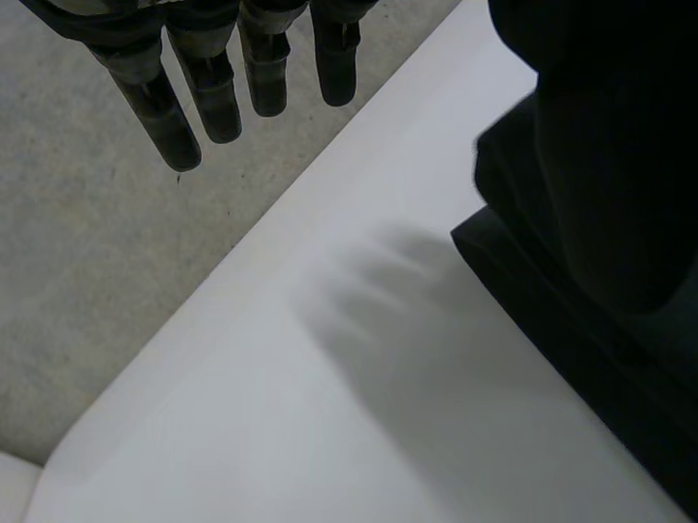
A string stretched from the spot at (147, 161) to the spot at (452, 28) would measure 15 in.
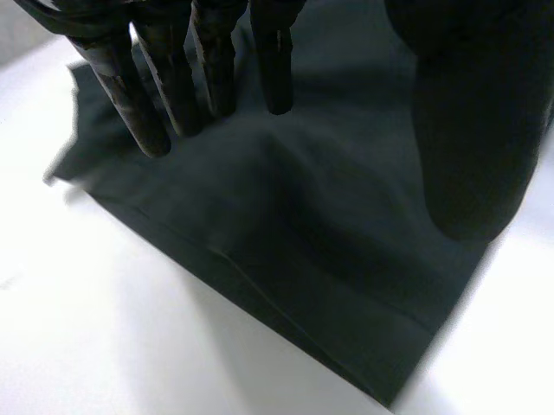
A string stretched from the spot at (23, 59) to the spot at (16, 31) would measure 2 in.
